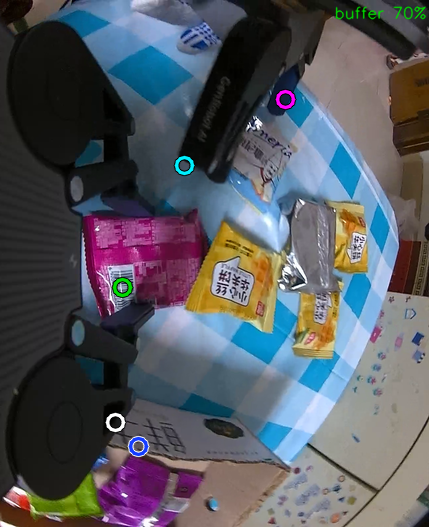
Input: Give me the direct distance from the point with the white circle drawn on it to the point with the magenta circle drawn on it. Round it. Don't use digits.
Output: ten inches
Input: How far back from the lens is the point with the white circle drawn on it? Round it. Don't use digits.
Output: three inches
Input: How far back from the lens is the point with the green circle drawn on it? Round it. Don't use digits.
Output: five inches
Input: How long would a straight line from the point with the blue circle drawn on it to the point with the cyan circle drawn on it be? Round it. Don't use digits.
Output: seven inches
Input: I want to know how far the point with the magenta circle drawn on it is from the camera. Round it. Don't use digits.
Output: seven inches
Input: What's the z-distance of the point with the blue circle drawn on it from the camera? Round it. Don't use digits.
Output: four inches
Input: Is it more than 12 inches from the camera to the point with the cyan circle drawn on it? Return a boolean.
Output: false
